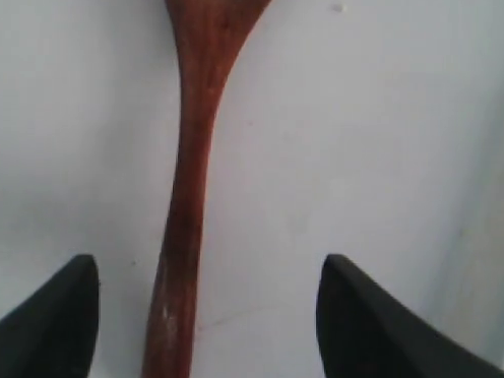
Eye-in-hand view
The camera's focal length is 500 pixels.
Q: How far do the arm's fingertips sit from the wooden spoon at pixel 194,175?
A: about 3.3 cm
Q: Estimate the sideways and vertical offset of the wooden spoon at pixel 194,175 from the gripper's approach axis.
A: left by 0.4 cm, up by 2.2 cm
